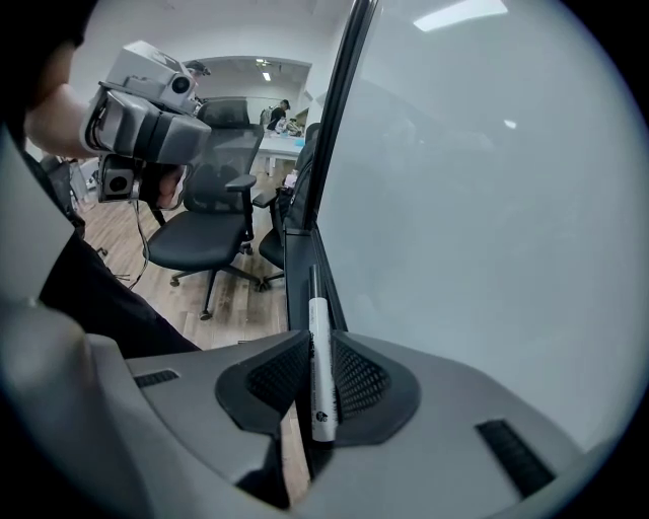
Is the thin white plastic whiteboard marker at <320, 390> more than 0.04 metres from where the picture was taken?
yes
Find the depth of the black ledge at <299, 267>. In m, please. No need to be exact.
Its depth is about 0.18 metres.
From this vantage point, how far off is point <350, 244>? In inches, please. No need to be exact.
Roughly 5 inches.
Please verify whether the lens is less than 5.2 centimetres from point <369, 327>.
no
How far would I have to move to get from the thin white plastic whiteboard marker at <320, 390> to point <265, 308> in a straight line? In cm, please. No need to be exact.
The distance is about 98 centimetres.
